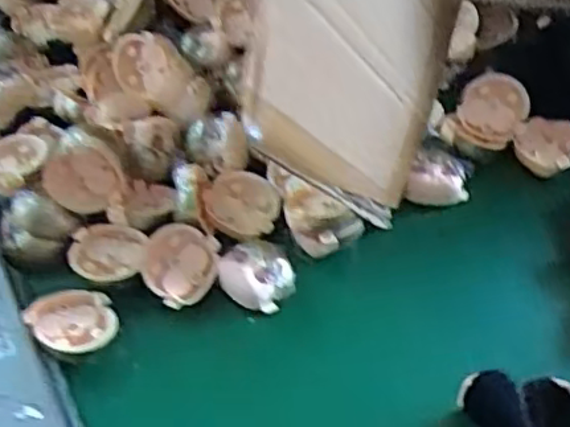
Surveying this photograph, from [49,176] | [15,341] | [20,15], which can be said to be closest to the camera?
[15,341]

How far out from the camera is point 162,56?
55.6cm

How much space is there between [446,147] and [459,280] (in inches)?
4.13

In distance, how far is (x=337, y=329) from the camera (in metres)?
0.493

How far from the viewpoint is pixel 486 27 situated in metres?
0.597

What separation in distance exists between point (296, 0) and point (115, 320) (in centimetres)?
22.2

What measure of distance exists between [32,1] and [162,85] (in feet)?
0.559

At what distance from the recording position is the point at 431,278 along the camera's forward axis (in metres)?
0.519

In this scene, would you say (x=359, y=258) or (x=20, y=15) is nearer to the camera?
(x=359, y=258)

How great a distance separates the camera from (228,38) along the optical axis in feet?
1.919

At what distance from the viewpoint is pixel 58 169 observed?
0.495 meters

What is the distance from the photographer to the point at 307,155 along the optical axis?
416mm

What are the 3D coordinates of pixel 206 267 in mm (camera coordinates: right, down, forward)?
(-50, 35, 496)

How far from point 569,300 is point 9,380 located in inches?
13.68

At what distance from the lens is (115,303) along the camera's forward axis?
0.482 meters

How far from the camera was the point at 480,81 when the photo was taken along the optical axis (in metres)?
0.556

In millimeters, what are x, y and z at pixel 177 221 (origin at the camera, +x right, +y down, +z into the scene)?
(-69, 5, 497)

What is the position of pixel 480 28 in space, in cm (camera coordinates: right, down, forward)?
(15.2, -14.4, 59.3)

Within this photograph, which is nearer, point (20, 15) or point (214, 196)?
point (214, 196)

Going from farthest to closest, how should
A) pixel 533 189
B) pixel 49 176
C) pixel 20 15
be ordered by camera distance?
1. pixel 20 15
2. pixel 533 189
3. pixel 49 176

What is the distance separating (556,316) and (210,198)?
0.243 meters

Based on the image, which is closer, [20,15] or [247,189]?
[247,189]

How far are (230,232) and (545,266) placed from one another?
213mm
